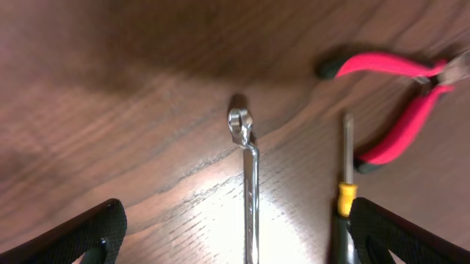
**Does the screwdriver at pixel (341, 249) lie within 60 mm of the gripper's fingertips in a direct line?**
no

**one word, left or right: which side of the slim metal wrench at pixel (240, 120) is the screwdriver at pixel (341, 249) on in the picture?**
right

**In this photo, which way must the screwdriver at pixel (341, 249) travel vertically to reach the slim metal wrench at pixel (240, 120): up or down?**
up

